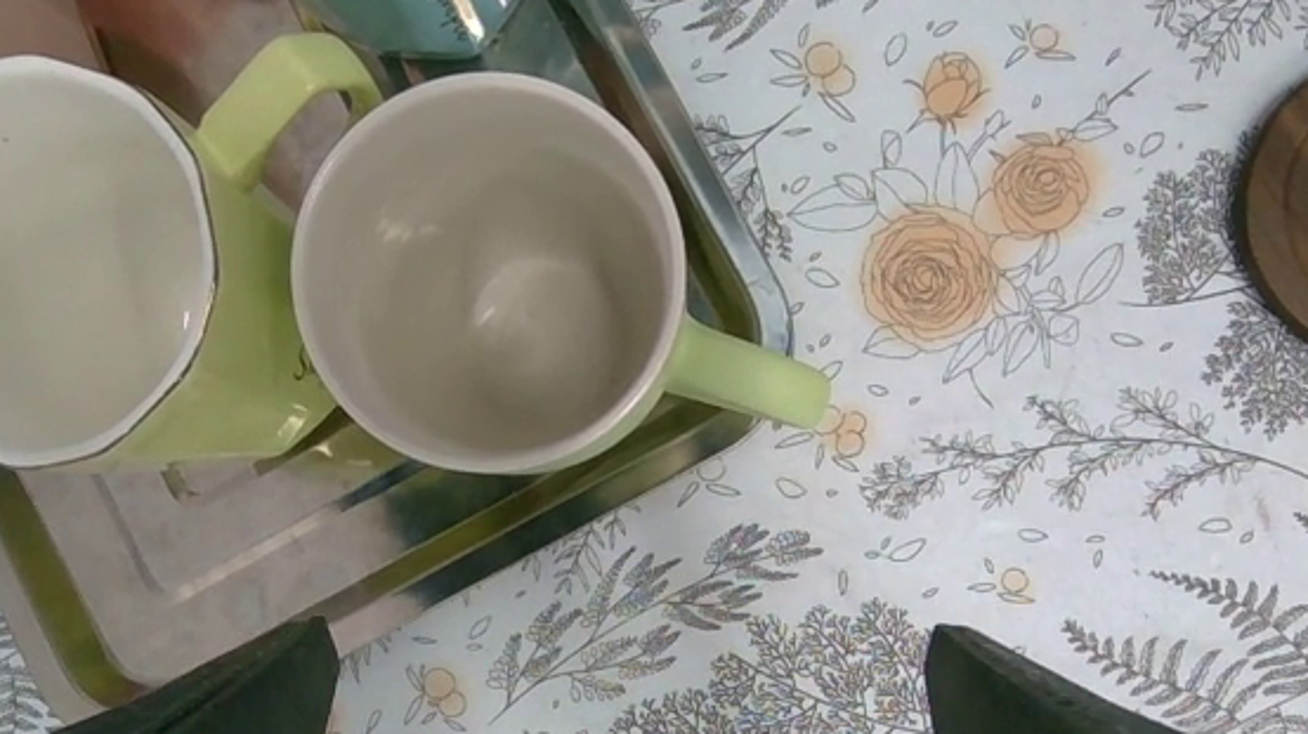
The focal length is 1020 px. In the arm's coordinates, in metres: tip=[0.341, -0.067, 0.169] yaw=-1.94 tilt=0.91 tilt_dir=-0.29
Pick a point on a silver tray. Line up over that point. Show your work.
Silver tray: pixel (152, 567)
Going straight down, the gripper lands at: (682, 601)
Gap right in the image ≈ -0.169 m
Gap up in the image ≈ 0.010 m
Image right, in the arm's axes = (cos(yaw), sin(yaw)) = (cos(-1.94), sin(-1.94)) = (-0.361, -0.933)
Image up, in the arm's axes = (-sin(yaw), cos(yaw)) = (0.933, -0.361)
Move = gap right · image right + gap up · image up = -0.169 · (-0.361, -0.933) + 0.010 · (0.933, -0.361) = (0.070, 0.154) m
Target = tip + move = (0.341, -0.067) + (0.070, 0.154) = (0.411, 0.087) m
Distance to move = √(0.070² + 0.154²) = 0.169 m
Lined up before moving (within 0.02 m)? 0.169 ≥ 0.02, so no
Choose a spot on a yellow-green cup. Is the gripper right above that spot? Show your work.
Yellow-green cup: pixel (69, 239)
Going straight down, the gripper lands at: (682, 601)
Gap right in the image ≈ -0.155 m
Gap up in the image ≈ 0.095 m
Image right, in the arm's axes = (cos(yaw), sin(yaw)) = (cos(-1.94), sin(-1.94)) = (-0.361, -0.933)
Image up, in the arm's axes = (-sin(yaw), cos(yaw)) = (0.933, -0.361)
Move = gap right · image right + gap up · image up = -0.155 · (-0.361, -0.933) + 0.095 · (0.933, -0.361) = (0.145, 0.110) m
Target = tip + move = (0.341, -0.067) + (0.145, 0.110) = (0.486, 0.043) m
Distance to move = √(0.145² + 0.110²) = 0.182 m
Lined up (within 0.02 m)? 0.182 ≥ 0.02, so no
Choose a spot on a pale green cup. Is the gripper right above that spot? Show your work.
Pale green cup: pixel (499, 333)
Going straight down, the gripper lands at: (682, 601)
Gap right in the image ≈ -0.054 m
Gap up in the image ≈ 0.080 m
Image right, in the arm's axes = (cos(yaw), sin(yaw)) = (cos(-1.94), sin(-1.94)) = (-0.361, -0.933)
Image up, in the arm's axes = (-sin(yaw), cos(yaw)) = (0.933, -0.361)
Move = gap right · image right + gap up · image up = -0.054 · (-0.361, -0.933) + 0.080 · (0.933, -0.361) = (0.094, 0.022) m
Target = tip + move = (0.341, -0.067) + (0.094, 0.022) = (0.435, -0.045) m
Distance to move = √(0.094² + 0.022²) = 0.097 m
Lined up (within 0.02 m)? 0.097 ≥ 0.02, so no
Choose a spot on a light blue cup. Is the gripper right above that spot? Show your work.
Light blue cup: pixel (416, 1)
Going straight down, the gripper lands at: (682, 601)
Gap right in the image ≈ -0.066 m
Gap up in the image ≈ 0.156 m
Image right, in the arm's axes = (cos(yaw), sin(yaw)) = (cos(-1.94), sin(-1.94)) = (-0.361, -0.933)
Image up, in the arm's axes = (-sin(yaw), cos(yaw)) = (0.933, -0.361)
Move = gap right · image right + gap up · image up = -0.066 · (-0.361, -0.933) + 0.156 · (0.933, -0.361) = (0.169, 0.005) m
Target = tip + move = (0.341, -0.067) + (0.169, 0.005) = (0.510, -0.062) m
Distance to move = √(0.169² + 0.005²) = 0.169 m
Lined up (within 0.02 m)? 0.169 ≥ 0.02, so no
